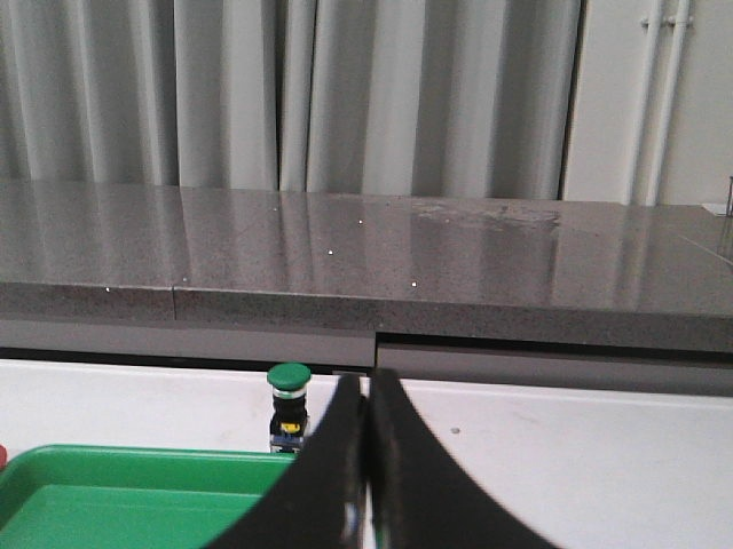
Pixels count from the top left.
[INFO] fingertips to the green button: 369mm
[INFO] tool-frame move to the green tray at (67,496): 236mm to the left, 258mm down and 257mm forward
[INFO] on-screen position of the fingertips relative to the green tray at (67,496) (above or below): above
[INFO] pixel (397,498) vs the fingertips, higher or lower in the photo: lower
